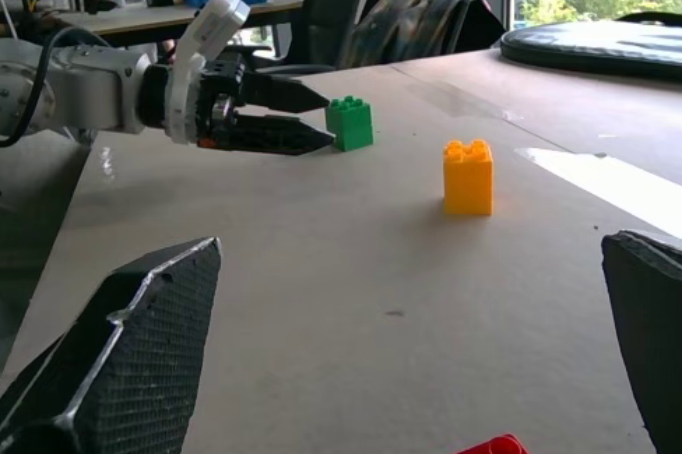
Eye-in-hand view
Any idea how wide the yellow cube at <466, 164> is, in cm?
3 centimeters
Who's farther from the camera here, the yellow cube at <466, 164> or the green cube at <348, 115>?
The green cube
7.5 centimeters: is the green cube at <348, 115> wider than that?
No
